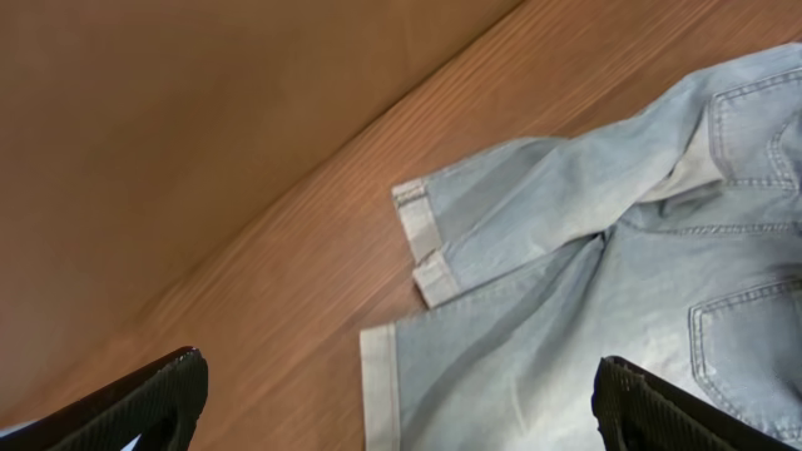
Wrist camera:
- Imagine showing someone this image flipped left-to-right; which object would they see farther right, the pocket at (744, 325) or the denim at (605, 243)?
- The denim.
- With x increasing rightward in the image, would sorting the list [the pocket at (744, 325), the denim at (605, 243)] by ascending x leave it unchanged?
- No.
